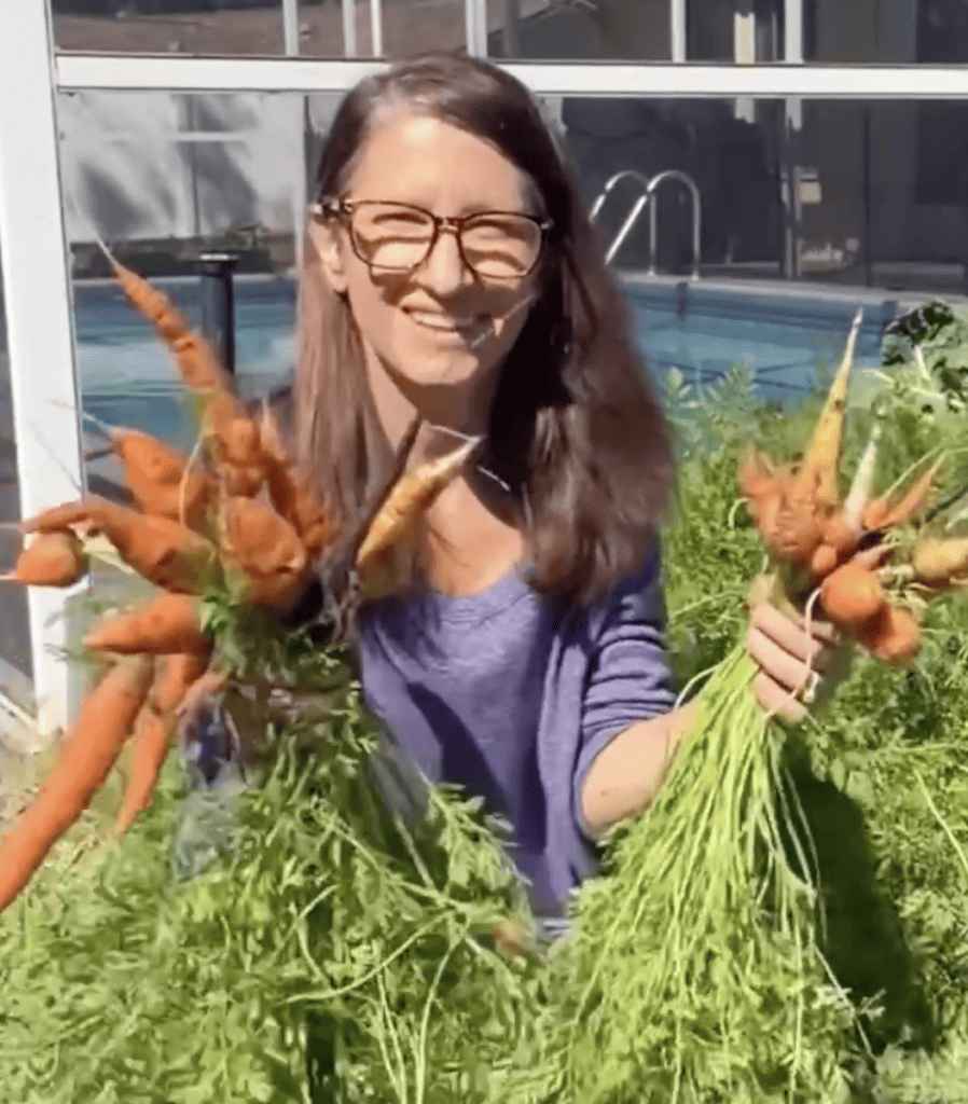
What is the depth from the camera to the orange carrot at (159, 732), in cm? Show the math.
Edge pixels: (190, 654), (116, 831)
Actual span across the view: about 7.5 cm
Apparent span = sqrt((190 - 116)^2 + (831 - 654)^2) = 192 px
Focal length: about 1590 px
Distance = focal length * actual span / apparent span = 1590 * 7.5 / 192 = 62.1 cm
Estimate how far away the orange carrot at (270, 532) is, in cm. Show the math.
Edge pixels: (227, 545), (303, 545)
Actual span across the view: about 2.7 cm
Apparent span = 303 - 227 = 76 px
Distance = focal length * actual span / apparent span = 1590 * 2.7 / 76 = 56.5 cm
